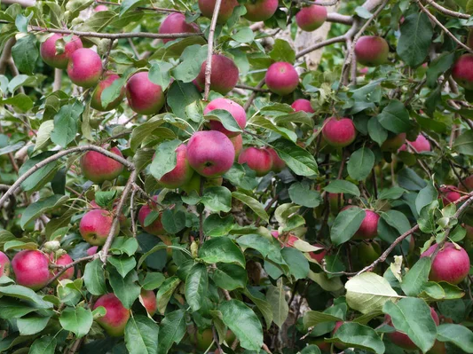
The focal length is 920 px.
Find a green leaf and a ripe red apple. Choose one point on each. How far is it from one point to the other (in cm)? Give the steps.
Green leaf: at (242, 324), depth ≈ 121.1 cm
Ripe red apple: at (448, 263), depth ≈ 131.6 cm
Gap in the image plane ≈ 30.6 cm
Depth gap = 131.6 - 121.1 = 10.5 cm
Straight-line distance = √(gap in the image plane² + depth gap²) = √(30.6² + 10.5²) = 32.4 cm
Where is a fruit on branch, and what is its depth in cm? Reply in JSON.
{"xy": [403, 336], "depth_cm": 136.8}
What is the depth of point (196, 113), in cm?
124.1
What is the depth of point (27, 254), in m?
1.30
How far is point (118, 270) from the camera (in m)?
1.23
